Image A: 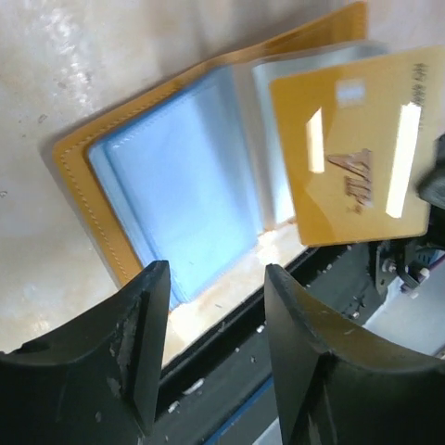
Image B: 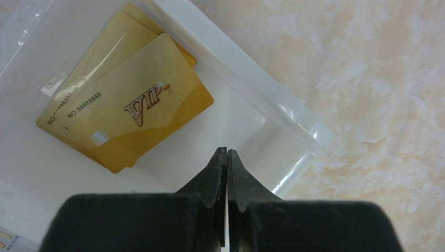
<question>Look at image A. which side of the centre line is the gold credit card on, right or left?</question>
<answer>Right</answer>
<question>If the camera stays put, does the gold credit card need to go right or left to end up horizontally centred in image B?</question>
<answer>Right</answer>
